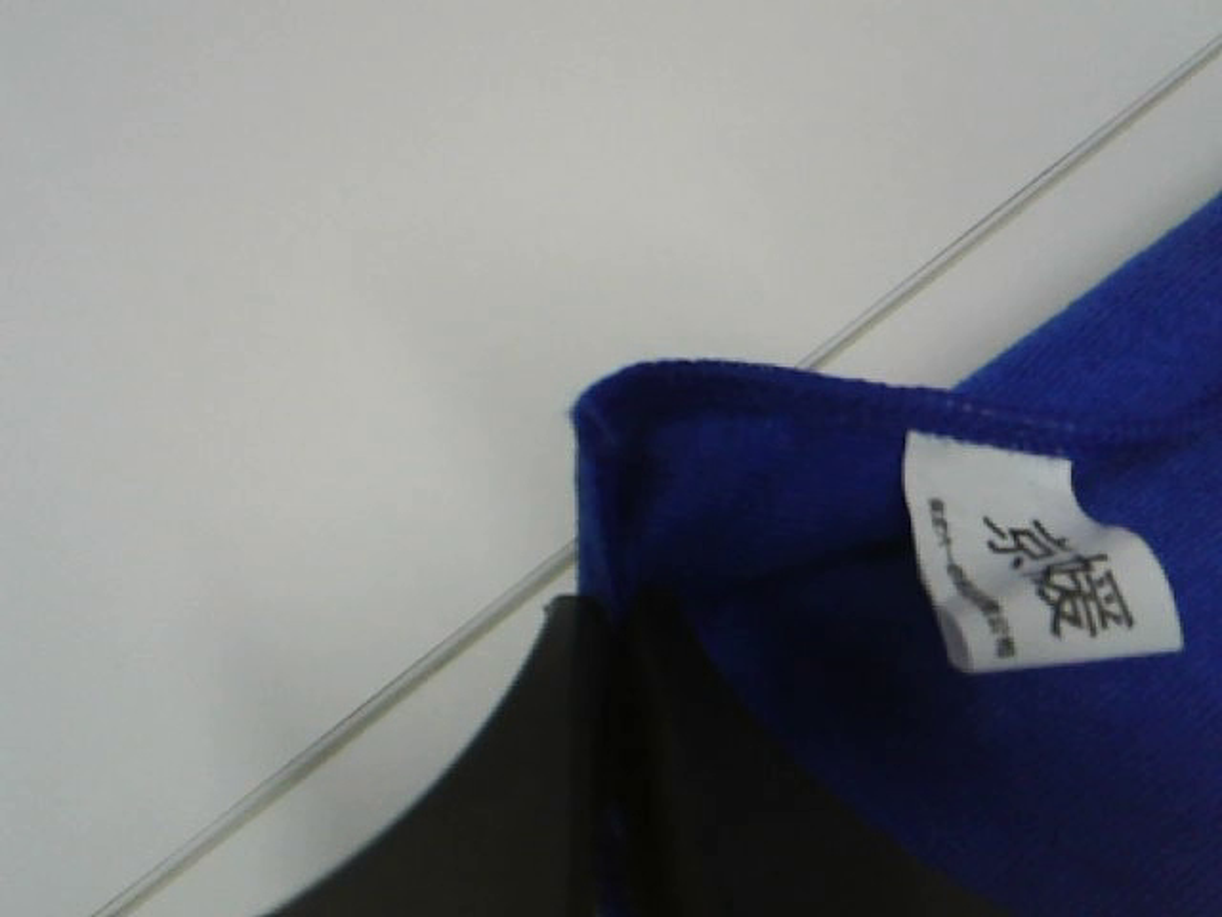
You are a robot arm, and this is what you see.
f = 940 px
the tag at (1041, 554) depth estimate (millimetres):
156
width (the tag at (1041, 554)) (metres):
0.035
